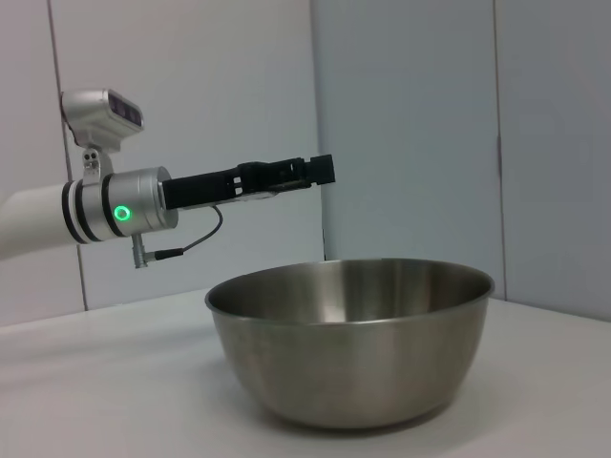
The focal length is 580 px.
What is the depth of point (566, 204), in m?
0.626
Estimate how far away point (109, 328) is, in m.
0.721
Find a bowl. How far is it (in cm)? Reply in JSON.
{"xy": [348, 338], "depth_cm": 34.9}
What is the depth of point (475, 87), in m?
0.704
